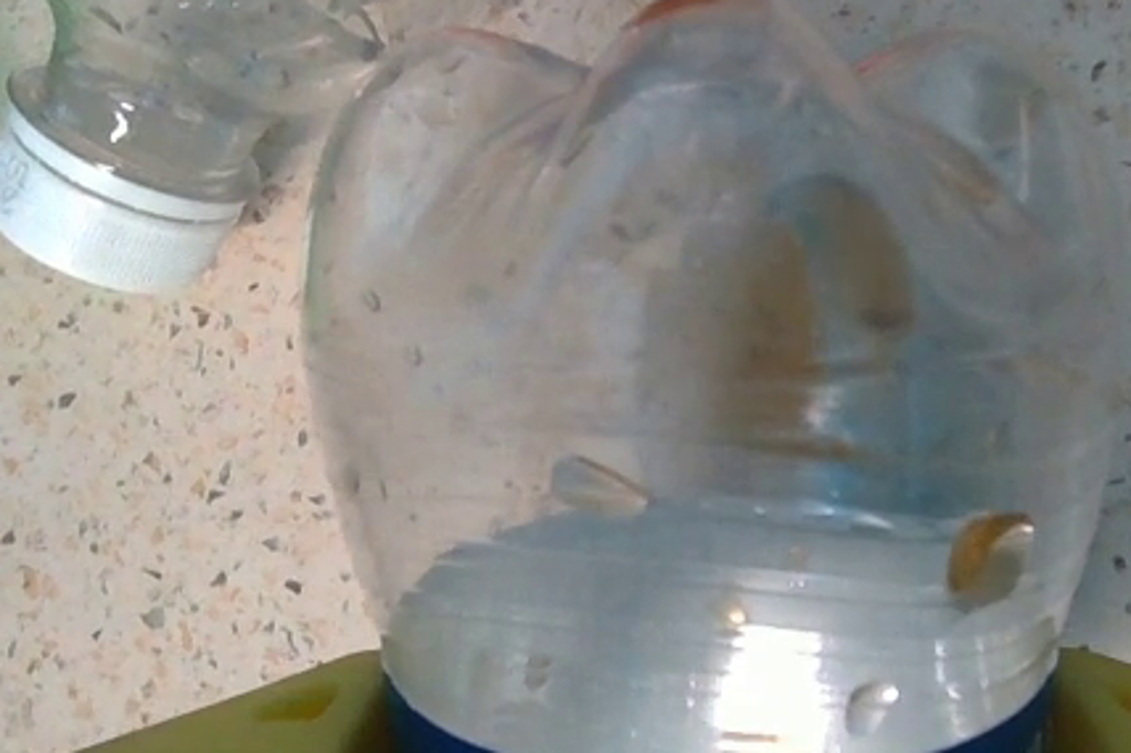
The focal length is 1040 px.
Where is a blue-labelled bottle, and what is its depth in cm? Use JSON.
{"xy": [712, 328], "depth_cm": 8.4}
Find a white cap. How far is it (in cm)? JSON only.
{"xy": [101, 228], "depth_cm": 13.0}
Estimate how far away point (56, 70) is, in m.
0.13
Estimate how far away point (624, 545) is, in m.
0.07
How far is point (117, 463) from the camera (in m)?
0.17
